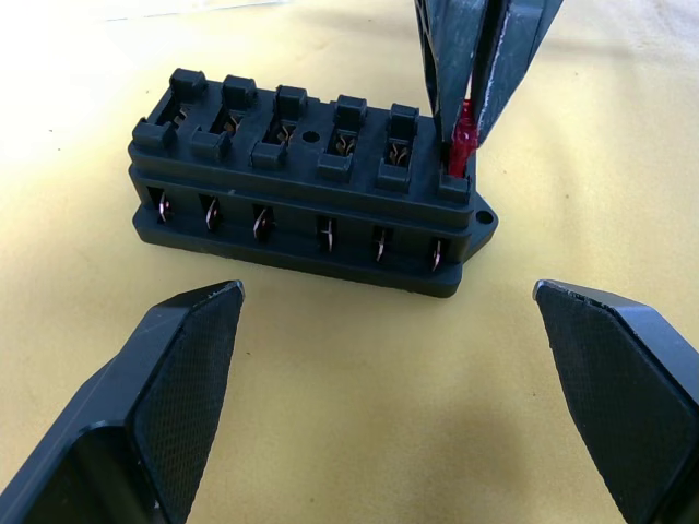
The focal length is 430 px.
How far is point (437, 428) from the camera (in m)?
0.105
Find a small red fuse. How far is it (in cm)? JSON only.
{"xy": [463, 145], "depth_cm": 10.5}
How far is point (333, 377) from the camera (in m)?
0.111
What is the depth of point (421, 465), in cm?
10.0
